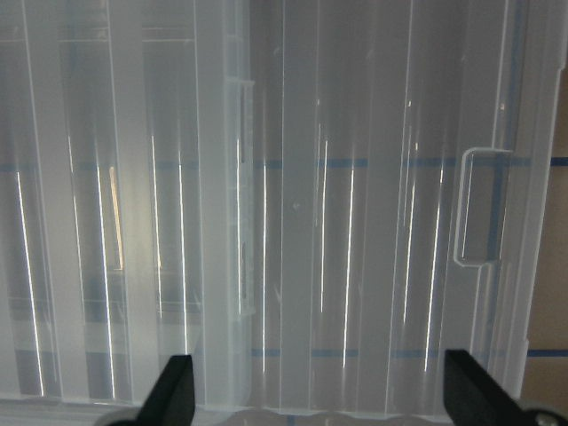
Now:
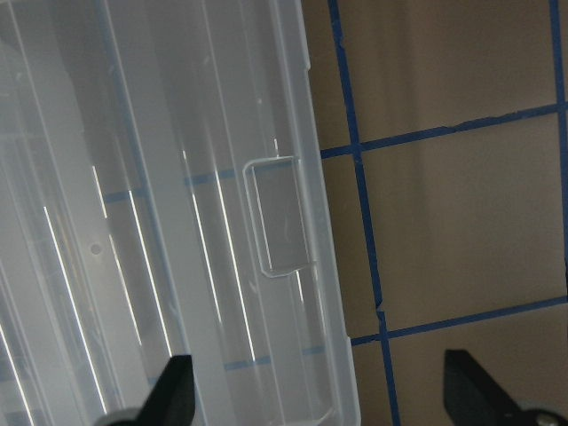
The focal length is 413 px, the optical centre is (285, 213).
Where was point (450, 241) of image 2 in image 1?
out of view
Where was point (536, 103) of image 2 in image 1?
out of view
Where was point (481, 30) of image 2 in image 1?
out of view
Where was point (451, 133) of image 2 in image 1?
out of view
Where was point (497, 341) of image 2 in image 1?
out of view
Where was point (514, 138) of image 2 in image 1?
out of view
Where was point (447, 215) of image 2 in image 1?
out of view
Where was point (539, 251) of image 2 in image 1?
out of view
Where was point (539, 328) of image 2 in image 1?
out of view
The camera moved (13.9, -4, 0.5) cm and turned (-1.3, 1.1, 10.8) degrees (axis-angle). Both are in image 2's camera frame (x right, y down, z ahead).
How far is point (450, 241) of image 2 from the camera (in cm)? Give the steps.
Match in image 1: out of view, so can't triangulate
Estimated depth ≈ 49.5 cm
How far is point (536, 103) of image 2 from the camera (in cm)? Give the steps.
Match in image 1: out of view, so can't triangulate
Estimated depth ≈ 46.1 cm
